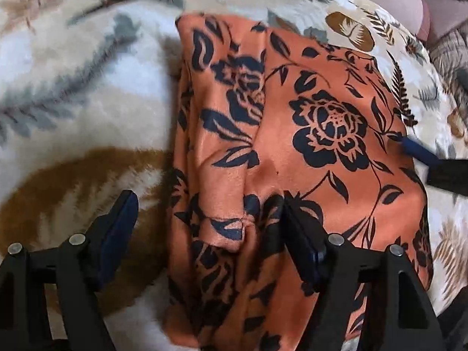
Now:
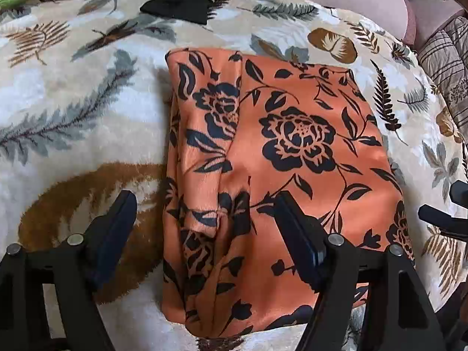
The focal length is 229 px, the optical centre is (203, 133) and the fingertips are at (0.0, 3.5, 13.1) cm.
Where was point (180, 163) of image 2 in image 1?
[193, 151]
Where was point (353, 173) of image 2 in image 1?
[386, 172]
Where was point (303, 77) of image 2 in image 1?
[331, 59]
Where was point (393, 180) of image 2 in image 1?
[419, 181]
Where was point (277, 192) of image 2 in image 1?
[308, 193]
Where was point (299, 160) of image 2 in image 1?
[333, 154]
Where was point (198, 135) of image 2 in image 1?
[217, 116]
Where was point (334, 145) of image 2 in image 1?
[366, 138]
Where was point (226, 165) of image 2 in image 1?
[253, 158]
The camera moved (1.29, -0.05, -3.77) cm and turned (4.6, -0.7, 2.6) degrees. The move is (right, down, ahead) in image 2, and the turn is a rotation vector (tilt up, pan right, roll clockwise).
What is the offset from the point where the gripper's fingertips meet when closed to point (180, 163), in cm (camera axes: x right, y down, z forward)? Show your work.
In image 1: (193, 151)
Lens distortion: small
With the camera's turn undone = (193, 151) rotated by (-4.6, 0.7, -2.6) degrees = (197, 170)
Parallax in x = 197 - 180 = 17 px
Pixels from centre = 197 - 203 = -6 px
Depth = (focal length × move right - pixels from centre × move ahead) / parallax = (229 × 1.29 - (-6) × (-3.77)) / 17 = (295.41 - 22.62) / 17 = 272.79 / 17 = 16.0 cm
Right of the camera = (x - centre x) × depth / focal length = (180 - 203) × 16.0 / 229 = -1.6 cm
Down from the camera = (y - centre y) × depth / focal length = (163 - 133) × 16.0 / 229 = 2.1 cm
Offset = (right, down, depth) - fingertips = (-1.6, 2.1, 16.0) - (0.0, 3.5, 13.1) = (-1.6, -1.4, 2.9) cm
Would the fingertips close on that exact spot? no
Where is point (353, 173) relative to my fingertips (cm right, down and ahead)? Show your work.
In image 1: (386, 172)
Lens distortion: too large to triangulate
Estimated depth ≈ 16.7 cm
Right of the camera ≈ 13.2 cm
Down from the camera ≈ 3.5 cm
Offset = (right, down, depth) - fingertips = (13.2, 3.5, 16.7) - (0.0, 3.5, 13.1) = (13.2, 0.0, 3.6) cm
Would the fingertips close on that exact spot? no
